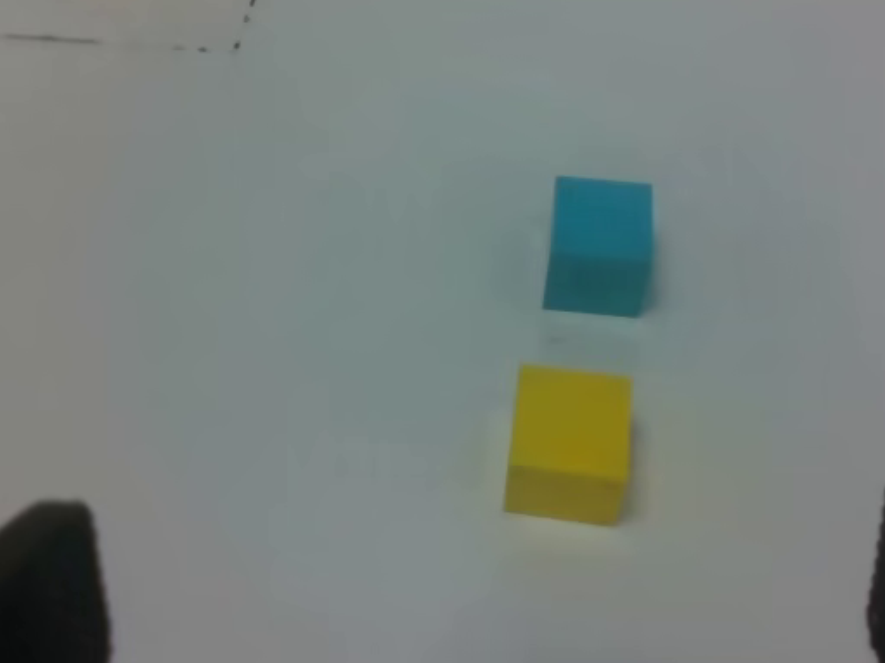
1. If each half of the frame held a separate inventory, which half's inventory, left or right, would be missing the blue cube at (596, 246)?
[1] right [2] left
[2] left
2. If a printer prints this photo starting from its bottom edge, which of the yellow cube at (570, 444) or the blue cube at (596, 246) gets printed first?
[1] the blue cube [2] the yellow cube
[2] the yellow cube
3. Which direction, right or left, would a camera pan that heads toward the blue cube at (596, 246)?
[1] right [2] left
[1] right
